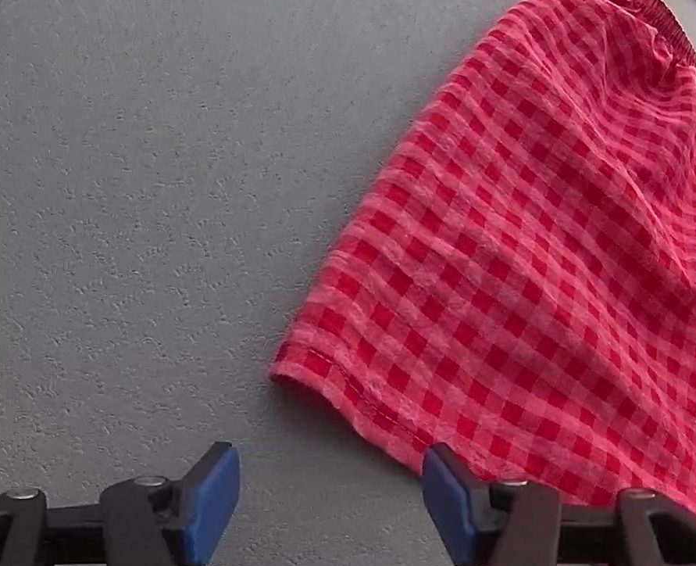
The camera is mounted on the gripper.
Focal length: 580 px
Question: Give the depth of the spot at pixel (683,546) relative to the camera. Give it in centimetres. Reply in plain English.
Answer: The spot at pixel (683,546) has a depth from the camera of 7.6 centimetres.

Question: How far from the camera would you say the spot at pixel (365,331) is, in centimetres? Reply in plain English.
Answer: The spot at pixel (365,331) lies at roughly 19.2 centimetres from the camera.

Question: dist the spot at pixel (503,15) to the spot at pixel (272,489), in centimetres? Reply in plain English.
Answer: Measured point to point, the spot at pixel (503,15) and the spot at pixel (272,489) are 27.6 centimetres apart.

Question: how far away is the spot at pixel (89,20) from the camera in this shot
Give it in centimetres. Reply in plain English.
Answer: From the lens, the spot at pixel (89,20) is about 21.2 centimetres away.

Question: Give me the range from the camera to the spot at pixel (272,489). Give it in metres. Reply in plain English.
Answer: The spot at pixel (272,489) lies at roughly 0.176 metres from the camera.

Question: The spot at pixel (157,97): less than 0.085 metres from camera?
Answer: No.

